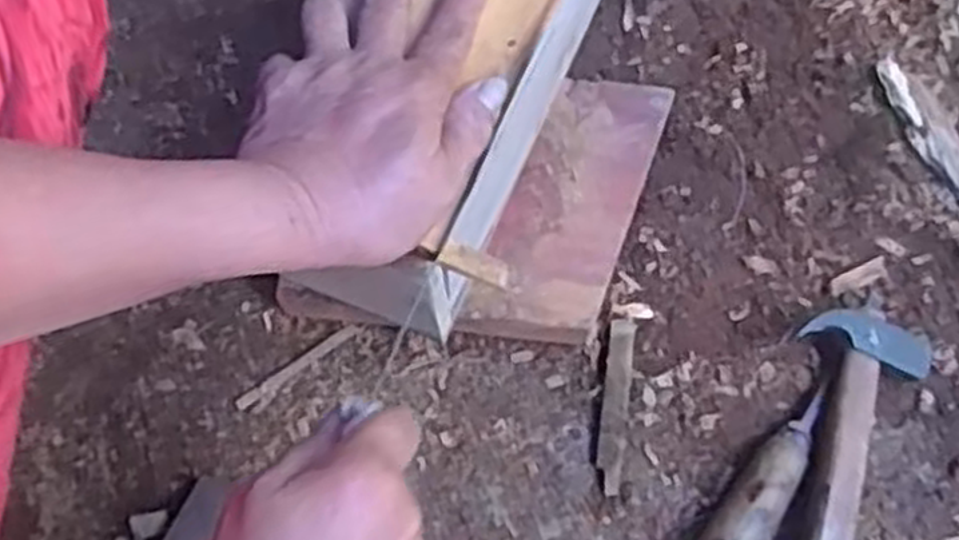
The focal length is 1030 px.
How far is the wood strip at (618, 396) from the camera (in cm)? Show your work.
Endpoints: (625, 316), (605, 498)
True size ≈ 10.6 cm
Apparent size = √((625 − 605)² + (498 − 316)²) = 183 px
Distance = focal length × true size / apparent size = 1030 × 10.6 / 183 = 59.7 cm
